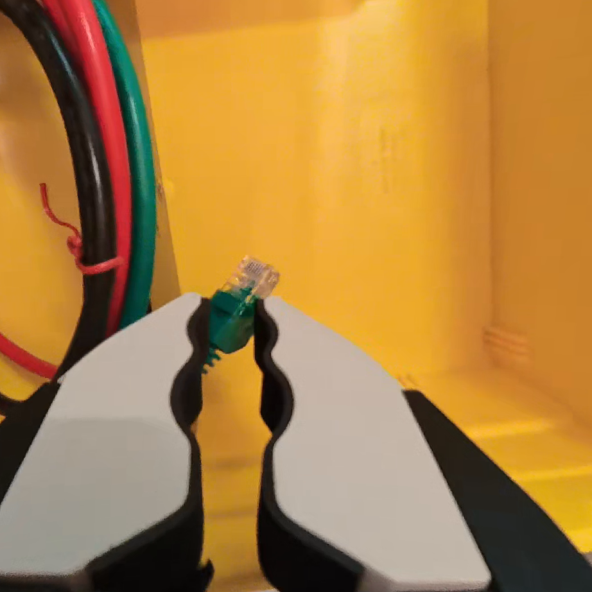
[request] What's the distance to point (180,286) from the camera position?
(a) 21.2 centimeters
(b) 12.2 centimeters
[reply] (a) 21.2 centimeters
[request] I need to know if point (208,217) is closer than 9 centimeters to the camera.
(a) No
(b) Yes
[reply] (a) No
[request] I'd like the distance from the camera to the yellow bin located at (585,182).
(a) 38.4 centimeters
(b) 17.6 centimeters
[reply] (b) 17.6 centimeters
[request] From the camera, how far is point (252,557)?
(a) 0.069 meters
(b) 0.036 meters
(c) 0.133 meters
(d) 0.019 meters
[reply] (c) 0.133 meters
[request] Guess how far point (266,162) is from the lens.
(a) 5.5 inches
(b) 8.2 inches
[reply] (b) 8.2 inches
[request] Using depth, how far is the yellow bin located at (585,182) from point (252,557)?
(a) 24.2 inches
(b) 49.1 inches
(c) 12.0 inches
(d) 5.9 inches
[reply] (d) 5.9 inches
